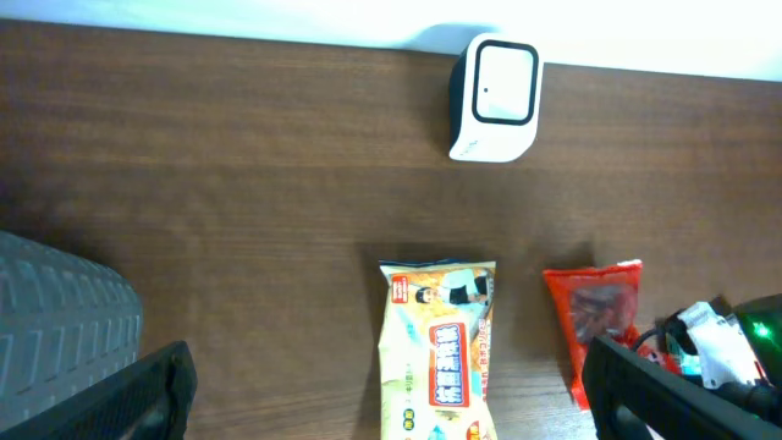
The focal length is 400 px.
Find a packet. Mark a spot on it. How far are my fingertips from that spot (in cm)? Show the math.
Where the fingertips would meet: pixel (389, 361), depth ≈ 9.5 cm
Packet: pixel (435, 336), depth ≈ 42.0 cm
Forward = object depth - fingertip depth = 42.0 - 9.5 = 32.5 cm
Right of the fingertips ≈ 4.5 cm
Down from the fingertips ≈ 8.8 cm
Distance = √(forward² + right² + down²) = √(32.5² + 4.5² + 8.8²) = 34.0 cm
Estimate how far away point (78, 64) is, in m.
0.415
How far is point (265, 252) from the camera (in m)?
0.424
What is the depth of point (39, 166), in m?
0.392
